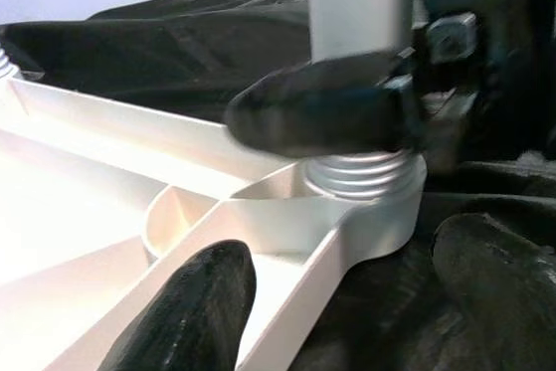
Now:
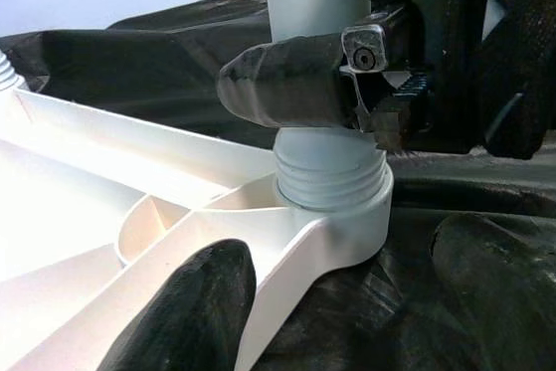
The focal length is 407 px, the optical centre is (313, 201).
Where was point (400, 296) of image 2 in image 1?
[417, 289]
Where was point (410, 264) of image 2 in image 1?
[424, 258]
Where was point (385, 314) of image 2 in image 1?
[405, 306]
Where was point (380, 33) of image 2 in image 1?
moved
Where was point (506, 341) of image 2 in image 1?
on the gripper
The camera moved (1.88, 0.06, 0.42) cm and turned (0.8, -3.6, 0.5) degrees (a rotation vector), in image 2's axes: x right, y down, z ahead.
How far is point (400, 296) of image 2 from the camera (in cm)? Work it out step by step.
In image 1: (417, 289)
Lens distortion: small
With the camera's turn undone = (417, 289) rotated by (-0.8, 3.6, -0.5) degrees = (446, 296)
Shift in x = 446 − 400 = 46 px
Pixels from centre = 446 − 313 = 133 px
Depth = (focal length × move right − pixels from centre × move ahead) ÷ shift = (407 × 1.88 − 133 × 0.42) ÷ 46 = (765.16 − 55.86) ÷ 46 = 709.3 ÷ 46 = 15.4 cm
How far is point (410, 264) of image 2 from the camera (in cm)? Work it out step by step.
In image 1: (424, 258)
Lens distortion: small
With the camera's turn undone = (424, 258) rotated by (-0.8, 3.6, -0.5) degrees = (453, 264)
Shift in x = 453 − 410 = 43 px
Pixels from centre = 453 − 313 = 140 px
Depth = (focal length × move right − pixels from centre × move ahead) ÷ shift = (407 × 1.88 − 140 × 0.42) ÷ 43 = (765.16 − 58.8) ÷ 43 = 706.36 ÷ 43 = 16.4 cm
